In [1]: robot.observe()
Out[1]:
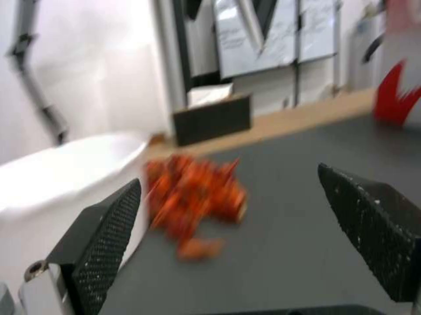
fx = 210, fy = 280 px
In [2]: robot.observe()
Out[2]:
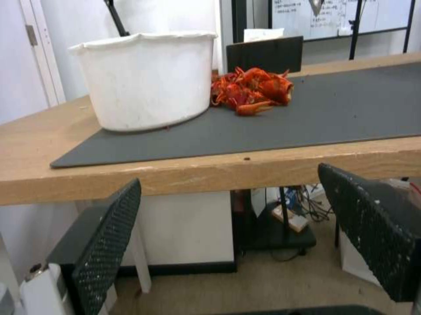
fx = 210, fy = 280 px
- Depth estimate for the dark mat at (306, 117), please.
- 272 mm
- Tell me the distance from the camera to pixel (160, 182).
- 202 mm
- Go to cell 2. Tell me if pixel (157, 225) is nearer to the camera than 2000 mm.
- yes
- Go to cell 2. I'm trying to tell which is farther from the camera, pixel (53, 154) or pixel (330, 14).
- pixel (330, 14)
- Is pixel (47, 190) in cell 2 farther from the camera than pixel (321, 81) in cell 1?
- no
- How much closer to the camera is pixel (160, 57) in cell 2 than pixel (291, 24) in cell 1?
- 2099 mm
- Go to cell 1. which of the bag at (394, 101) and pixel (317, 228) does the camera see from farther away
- the bag at (394, 101)
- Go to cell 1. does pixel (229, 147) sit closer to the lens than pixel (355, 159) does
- no
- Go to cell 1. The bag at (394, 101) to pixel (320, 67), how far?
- 2749 mm
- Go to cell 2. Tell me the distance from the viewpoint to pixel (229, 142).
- 233 mm
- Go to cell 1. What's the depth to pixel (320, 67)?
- 2811 mm
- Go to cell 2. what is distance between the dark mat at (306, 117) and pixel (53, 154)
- 324 mm
